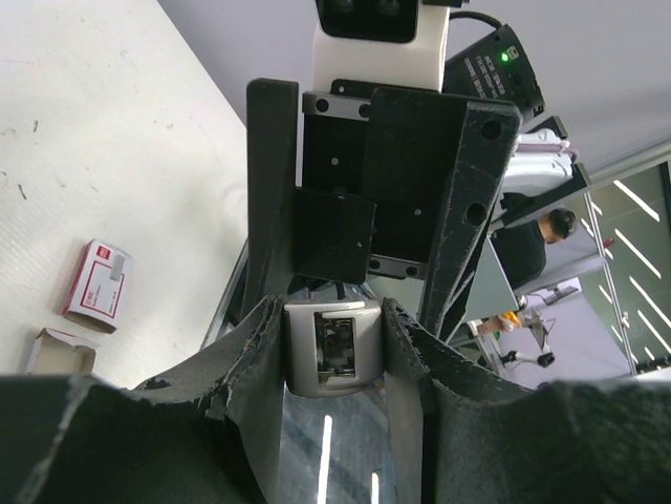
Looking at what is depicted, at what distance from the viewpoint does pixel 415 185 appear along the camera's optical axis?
18.4cm

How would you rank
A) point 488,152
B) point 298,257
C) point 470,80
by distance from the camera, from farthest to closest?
1. point 470,80
2. point 298,257
3. point 488,152

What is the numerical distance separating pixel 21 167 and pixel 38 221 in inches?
1.76

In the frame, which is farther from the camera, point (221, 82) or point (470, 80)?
point (221, 82)

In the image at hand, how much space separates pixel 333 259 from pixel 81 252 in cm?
23.6

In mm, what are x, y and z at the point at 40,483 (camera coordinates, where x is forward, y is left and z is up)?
(31, 22, -17)

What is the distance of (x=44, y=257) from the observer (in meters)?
0.297

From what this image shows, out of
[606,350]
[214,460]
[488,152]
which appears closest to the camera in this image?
[214,460]

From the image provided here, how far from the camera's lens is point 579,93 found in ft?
2.229

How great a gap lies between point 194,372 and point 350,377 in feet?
0.174

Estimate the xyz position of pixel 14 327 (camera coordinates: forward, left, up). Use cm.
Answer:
(26.1, 20.7, -4.5)

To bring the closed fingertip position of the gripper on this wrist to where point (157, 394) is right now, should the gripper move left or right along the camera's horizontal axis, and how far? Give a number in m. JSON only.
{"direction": "left", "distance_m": 0.028}

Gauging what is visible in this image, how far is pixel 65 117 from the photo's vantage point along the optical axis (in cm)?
36.6

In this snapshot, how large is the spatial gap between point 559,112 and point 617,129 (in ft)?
0.370

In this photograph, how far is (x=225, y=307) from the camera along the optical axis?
466 mm

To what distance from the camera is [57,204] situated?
0.324 m

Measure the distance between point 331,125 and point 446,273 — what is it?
0.281 feet

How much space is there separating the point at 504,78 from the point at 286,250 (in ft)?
0.495

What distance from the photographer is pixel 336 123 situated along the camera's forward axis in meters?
0.188

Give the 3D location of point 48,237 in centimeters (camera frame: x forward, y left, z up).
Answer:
(30.6, 21.6, 1.4)

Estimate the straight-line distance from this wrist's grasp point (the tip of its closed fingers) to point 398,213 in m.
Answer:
0.065

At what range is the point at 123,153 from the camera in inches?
16.25

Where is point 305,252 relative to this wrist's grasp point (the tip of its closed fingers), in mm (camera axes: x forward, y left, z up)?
(57, 15, 20)

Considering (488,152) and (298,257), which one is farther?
(298,257)

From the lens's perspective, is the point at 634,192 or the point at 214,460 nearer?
the point at 214,460

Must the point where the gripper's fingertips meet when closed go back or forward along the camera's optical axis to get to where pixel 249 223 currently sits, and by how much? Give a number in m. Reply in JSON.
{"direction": "forward", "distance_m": 0.023}

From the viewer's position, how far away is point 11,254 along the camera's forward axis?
0.909 ft
